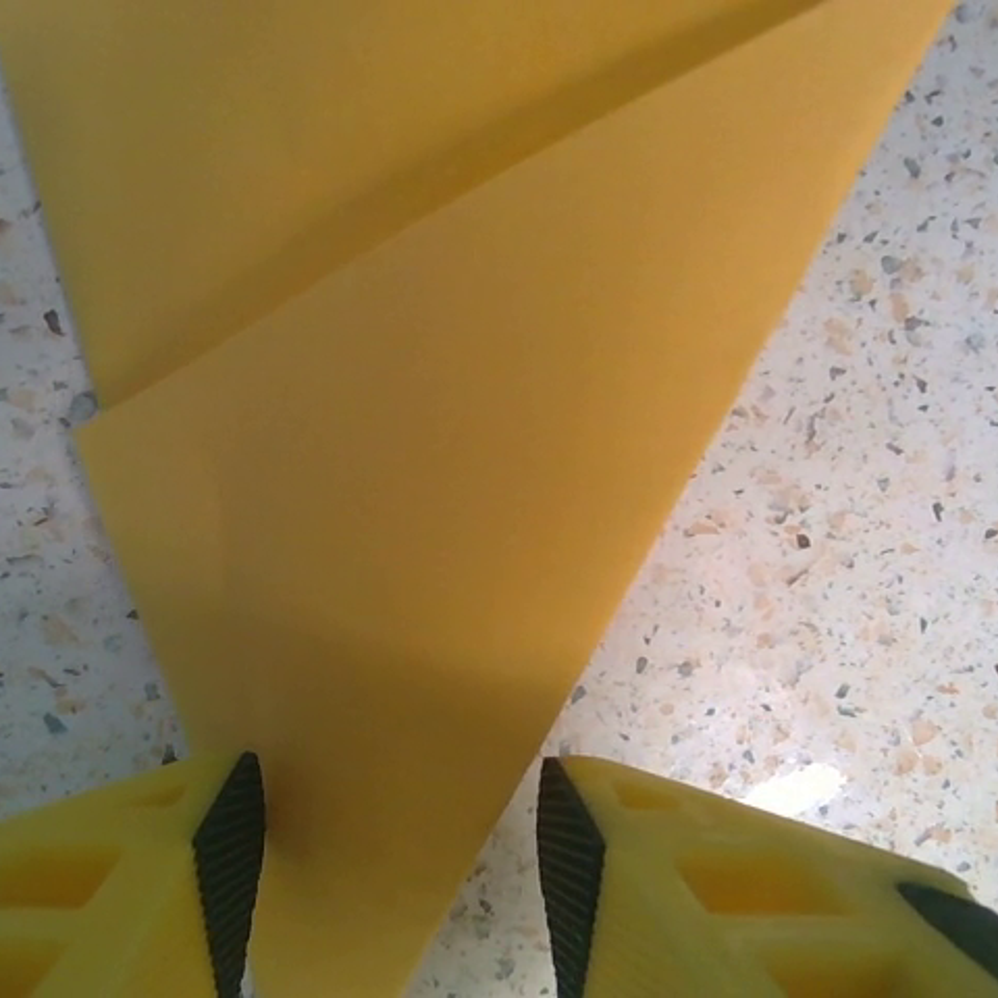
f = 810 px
the layered orange paper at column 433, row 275 lateral displacement from the fingertips = right: 0.4 cm
the layered orange paper distance from viewpoint = 9.9 cm
wrist image vertical delta from the gripper's centerline to the layered orange paper = up: 5.2 cm
